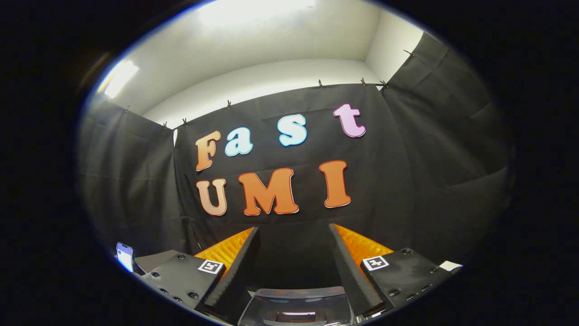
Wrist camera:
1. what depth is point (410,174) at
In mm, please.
The depth is 802 mm.
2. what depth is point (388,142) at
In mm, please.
The depth is 894 mm.
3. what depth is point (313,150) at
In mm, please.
The depth is 946 mm.
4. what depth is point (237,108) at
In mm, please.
The depth is 1117 mm.
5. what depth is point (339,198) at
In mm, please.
The depth is 864 mm.
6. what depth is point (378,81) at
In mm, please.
The depth is 1295 mm.
